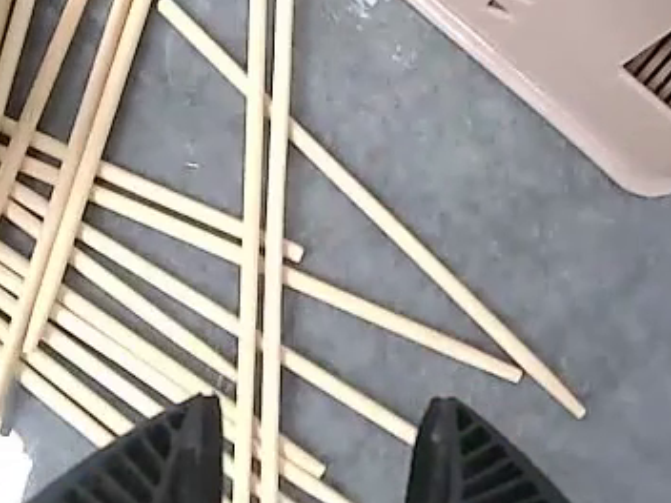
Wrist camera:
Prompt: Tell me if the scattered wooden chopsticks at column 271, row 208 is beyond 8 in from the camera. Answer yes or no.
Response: Yes.

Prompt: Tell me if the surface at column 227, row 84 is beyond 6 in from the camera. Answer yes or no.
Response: Yes.

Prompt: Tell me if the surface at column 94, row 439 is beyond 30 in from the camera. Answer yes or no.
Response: No.

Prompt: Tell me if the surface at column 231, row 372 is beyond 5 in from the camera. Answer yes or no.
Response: Yes.

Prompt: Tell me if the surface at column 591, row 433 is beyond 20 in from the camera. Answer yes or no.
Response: No.

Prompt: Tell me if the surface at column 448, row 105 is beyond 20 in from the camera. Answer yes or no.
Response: No.

